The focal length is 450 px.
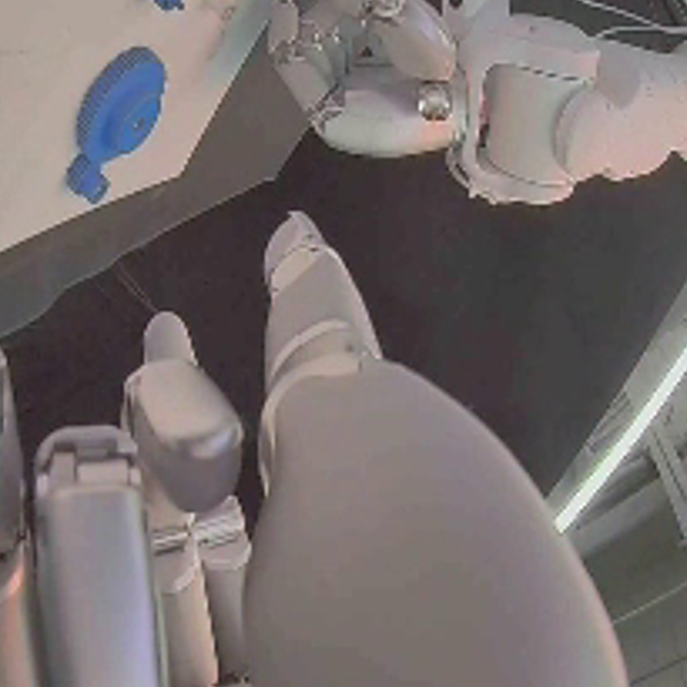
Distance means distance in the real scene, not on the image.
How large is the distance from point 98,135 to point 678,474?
2964 mm

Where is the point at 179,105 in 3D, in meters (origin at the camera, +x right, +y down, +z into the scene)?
(-0.118, -0.145, 0.309)

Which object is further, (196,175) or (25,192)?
(196,175)

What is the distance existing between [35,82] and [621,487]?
3414 mm

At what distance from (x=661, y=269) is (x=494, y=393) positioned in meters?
0.655

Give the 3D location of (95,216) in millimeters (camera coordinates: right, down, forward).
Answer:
(-185, -82, 307)

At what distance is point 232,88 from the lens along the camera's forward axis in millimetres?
378

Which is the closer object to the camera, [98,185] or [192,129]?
[98,185]

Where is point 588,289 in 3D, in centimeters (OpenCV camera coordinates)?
(68.7, -13.3, 117.9)

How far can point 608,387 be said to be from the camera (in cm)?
123.6

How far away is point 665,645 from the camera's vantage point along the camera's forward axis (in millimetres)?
2067

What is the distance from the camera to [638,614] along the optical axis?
2.159 metres

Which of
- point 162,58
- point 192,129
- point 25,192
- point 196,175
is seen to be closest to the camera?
point 25,192

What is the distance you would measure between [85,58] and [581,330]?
128.8 cm

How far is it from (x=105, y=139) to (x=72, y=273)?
144 millimetres

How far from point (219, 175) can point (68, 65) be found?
0.359 m

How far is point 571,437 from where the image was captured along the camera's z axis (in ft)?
4.072

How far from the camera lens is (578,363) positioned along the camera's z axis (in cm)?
120.8

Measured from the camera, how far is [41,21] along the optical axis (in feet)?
0.459

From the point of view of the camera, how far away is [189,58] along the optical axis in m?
0.273

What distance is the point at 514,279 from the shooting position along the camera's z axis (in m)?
1.140

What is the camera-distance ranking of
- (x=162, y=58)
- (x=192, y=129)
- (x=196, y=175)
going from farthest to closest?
(x=196, y=175), (x=192, y=129), (x=162, y=58)
